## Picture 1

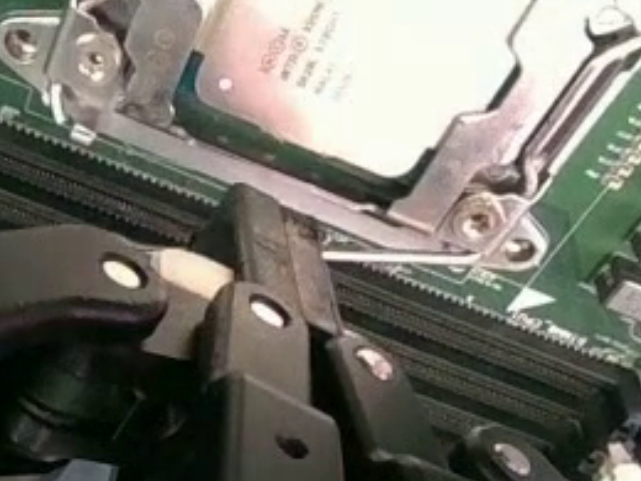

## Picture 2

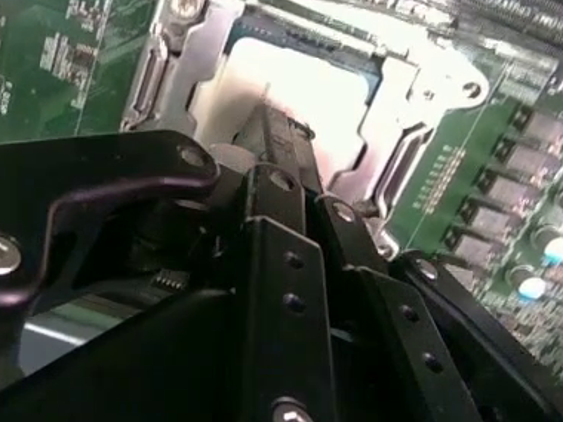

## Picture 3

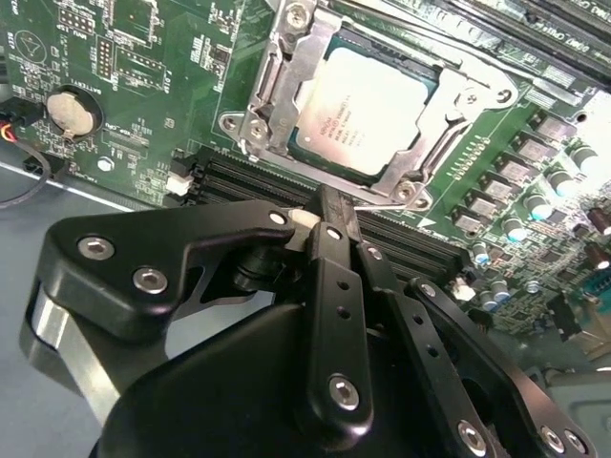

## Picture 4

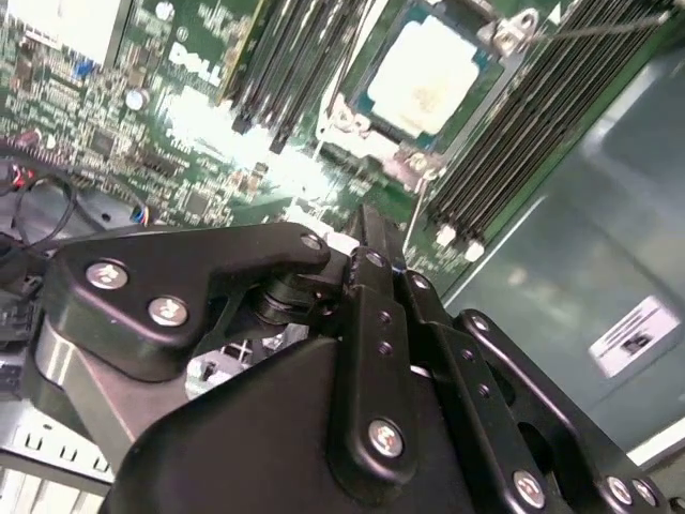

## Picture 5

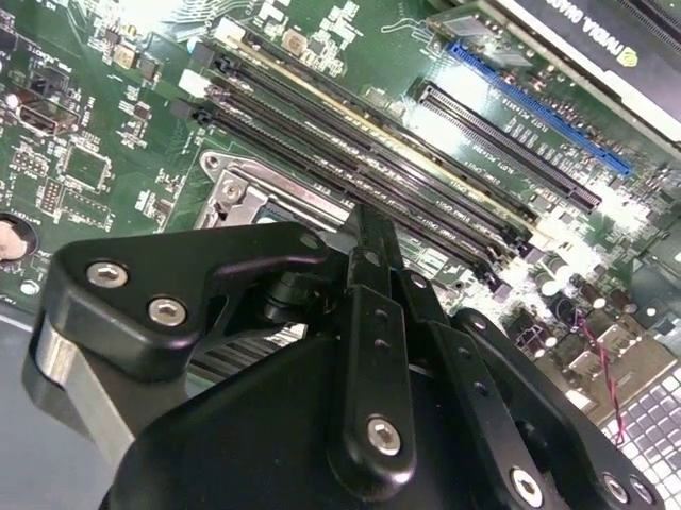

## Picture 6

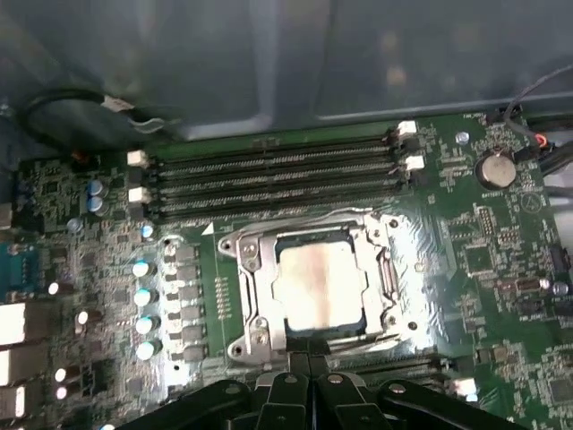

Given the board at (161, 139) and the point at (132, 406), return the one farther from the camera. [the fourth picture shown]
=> the board at (161, 139)
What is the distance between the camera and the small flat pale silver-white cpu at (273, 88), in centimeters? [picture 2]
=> 15.8 cm
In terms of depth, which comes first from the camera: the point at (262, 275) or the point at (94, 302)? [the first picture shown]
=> the point at (94, 302)
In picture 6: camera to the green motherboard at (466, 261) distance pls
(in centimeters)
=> 20.1 cm
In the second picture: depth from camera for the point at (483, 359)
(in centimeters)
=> 10.6 cm
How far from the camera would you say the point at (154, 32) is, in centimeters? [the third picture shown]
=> 14.5 cm
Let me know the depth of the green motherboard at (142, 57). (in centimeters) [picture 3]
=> 15.1 cm
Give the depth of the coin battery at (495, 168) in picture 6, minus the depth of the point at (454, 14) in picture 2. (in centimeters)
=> 4.9 cm
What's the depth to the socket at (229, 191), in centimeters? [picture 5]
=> 17.8 cm
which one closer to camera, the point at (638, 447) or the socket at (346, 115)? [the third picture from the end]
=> the point at (638, 447)
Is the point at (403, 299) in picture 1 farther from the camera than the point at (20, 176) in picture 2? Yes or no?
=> yes
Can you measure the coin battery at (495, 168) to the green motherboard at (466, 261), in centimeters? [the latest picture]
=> 5.7 cm
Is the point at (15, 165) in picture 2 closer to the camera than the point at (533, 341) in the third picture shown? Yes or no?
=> yes
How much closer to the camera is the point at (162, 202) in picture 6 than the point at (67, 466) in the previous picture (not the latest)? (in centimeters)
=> 4.7 cm
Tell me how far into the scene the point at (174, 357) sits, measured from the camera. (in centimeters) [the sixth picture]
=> 18.5 cm
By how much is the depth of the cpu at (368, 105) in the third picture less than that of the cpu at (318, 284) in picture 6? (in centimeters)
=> 4.3 cm
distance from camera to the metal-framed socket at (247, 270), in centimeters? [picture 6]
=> 19.2 cm
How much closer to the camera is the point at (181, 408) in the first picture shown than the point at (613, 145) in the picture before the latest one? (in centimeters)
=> 3.2 cm
